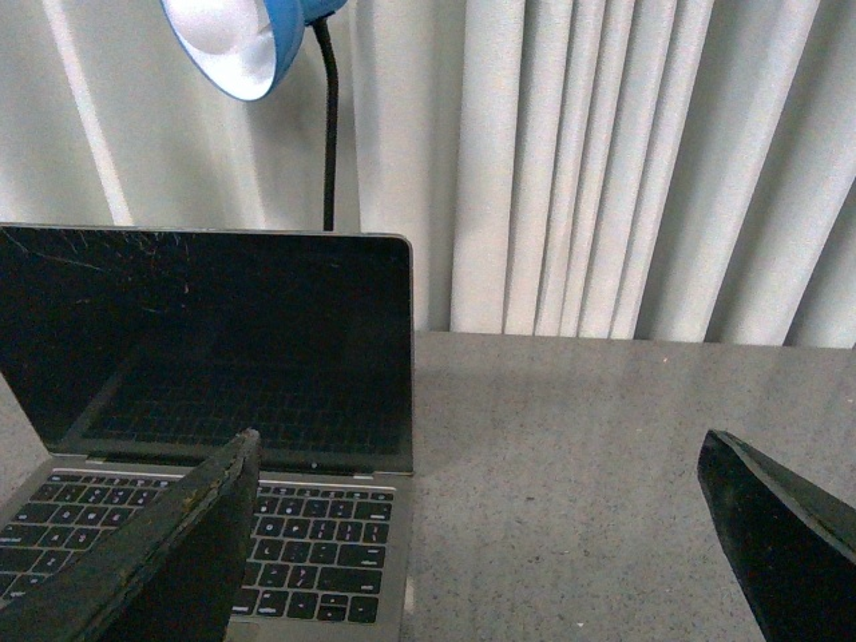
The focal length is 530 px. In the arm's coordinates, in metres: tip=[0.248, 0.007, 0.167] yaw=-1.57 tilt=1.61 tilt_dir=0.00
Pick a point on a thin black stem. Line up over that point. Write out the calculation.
Thin black stem: at (318, 26)
Spot straight below the gripper: below the picture
Error right in the picture ≈ -0.094 m
Error up in the picture ≈ 0.399 m
Picture right, in the arm's axes = (cos(yaw), sin(yaw)) = (cos(-1.57), sin(-1.57)) = (0.001, -1.000)
Picture up, in the arm's axes = (-sin(yaw), cos(yaw)) = (1.000, 0.001)
Move = error right × picture right + error up × picture up = -0.094 × (0.001, -1.000) + 0.399 × (1.000, 0.001) = (0.399, 0.094) m
New position = tip + move = (0.248, 0.007) + (0.399, 0.094) = (0.647, 0.101) m
Length of the move = √(0.399² + 0.094²) = 0.410 m
Lined up to begin with (within 0.02 m)? 0.410 ≥ 0.02, so no
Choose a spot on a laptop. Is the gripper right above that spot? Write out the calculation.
Laptop: at (153, 344)
Spot straight below the gripper: below the picture
Error right in the picture ≈ -0.197 m
Error up in the picture ≈ 0.234 m
Picture right, in the arm's axes = (cos(yaw), sin(yaw)) = (cos(-1.57), sin(-1.57)) = (0.001, -1.000)
Picture up, in the arm's axes = (-sin(yaw), cos(yaw)) = (1.000, 0.001)
Move = error right × picture right + error up × picture up = -0.197 × (0.001, -1.000) + 0.234 × (1.000, 0.001) = (0.234, 0.197) m
New position = tip + move = (0.248, 0.007) + (0.234, 0.197) = (0.482, 0.204) m
Length of the move = √(0.234² + 0.197²) = 0.306 m
Lined up (within 0.02 m)? 0.306 ≥ 0.02, so no
